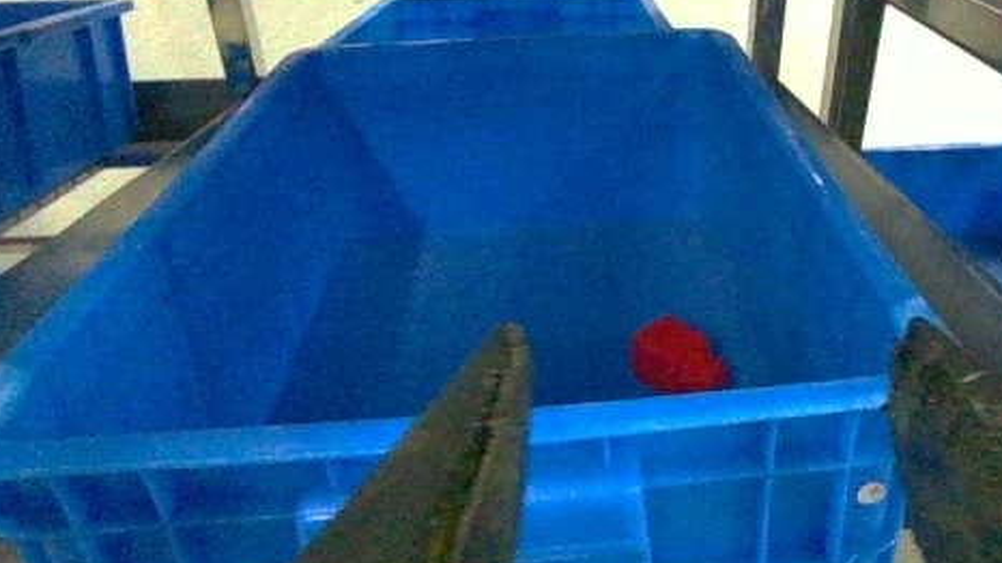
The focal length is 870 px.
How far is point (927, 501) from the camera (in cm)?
9.2
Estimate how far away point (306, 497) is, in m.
0.27
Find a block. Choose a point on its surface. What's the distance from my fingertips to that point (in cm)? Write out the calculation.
Where the fingertips would meet: at (708, 358), depth: about 10.1 cm
Block: at (676, 353), depth: about 51.4 cm
Forward = object depth - fingertip depth = 51.4 - 10.1 = 41.3 cm
Right of the fingertips: about 1.8 cm
Down from the fingertips: about 9.1 cm
Distance = sqrt(forward^2 + right^2 + down^2) = sqrt(41.3^2 + 1.8^2 + 9.1^2) = 42.3 cm
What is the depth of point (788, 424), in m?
0.27
